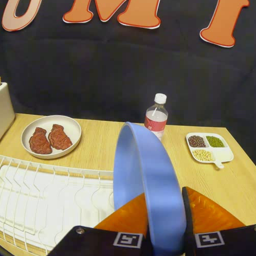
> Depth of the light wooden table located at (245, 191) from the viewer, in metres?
0.338 m
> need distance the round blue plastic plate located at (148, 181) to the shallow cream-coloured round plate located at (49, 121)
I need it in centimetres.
51.8 cm
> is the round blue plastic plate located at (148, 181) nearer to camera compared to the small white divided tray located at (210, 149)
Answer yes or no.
yes
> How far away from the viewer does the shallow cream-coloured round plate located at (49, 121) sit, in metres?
0.531 m
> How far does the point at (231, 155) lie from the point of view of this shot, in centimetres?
44.6 cm
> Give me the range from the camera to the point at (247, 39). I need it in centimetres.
42.9 cm
